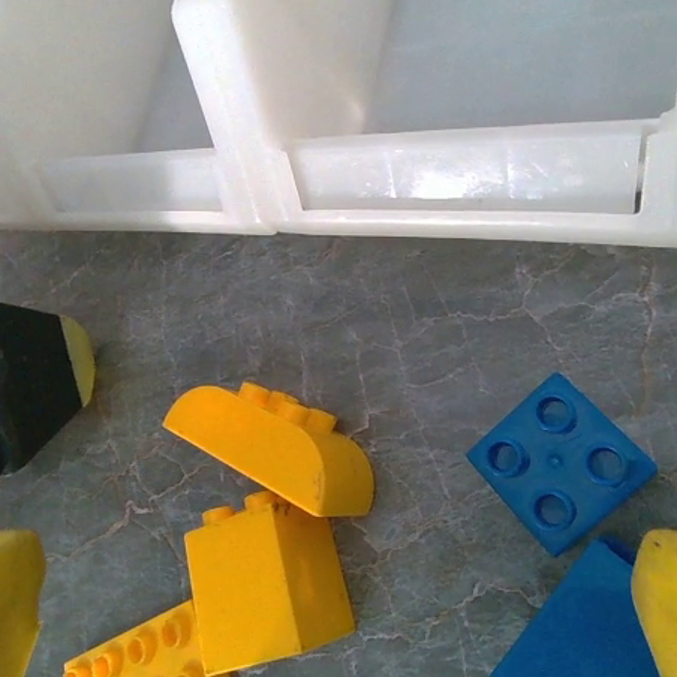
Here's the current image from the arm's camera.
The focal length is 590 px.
For a 5 centimeters opening, is the curved yellow lego @ <273, 450> narrow enough?
yes

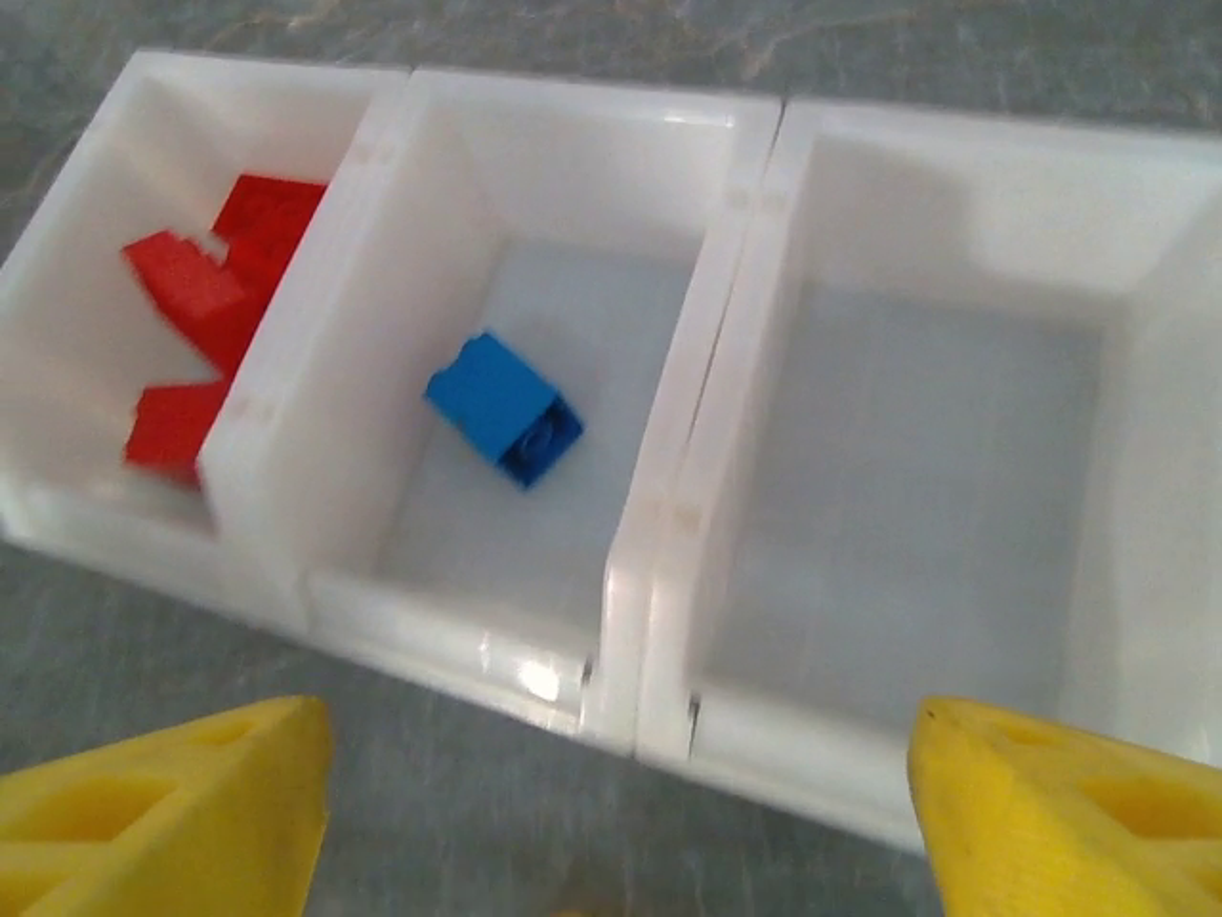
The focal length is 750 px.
For a 6 centimeters opening, is the single blue lego @ <503, 407> narrow enough?
yes

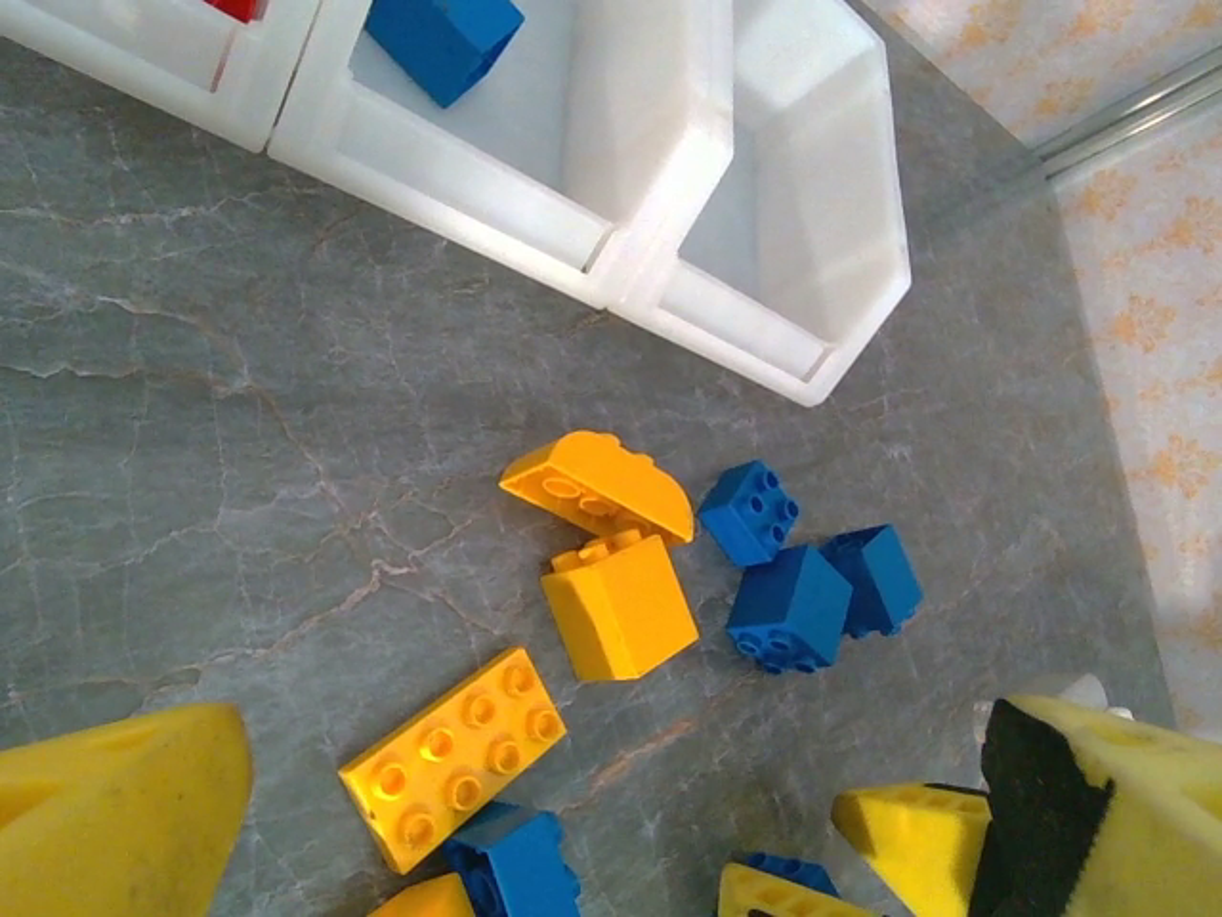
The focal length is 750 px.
For a 2 centimeters opening, is the flat yellow plate @ <455, 755> narrow enough?
no

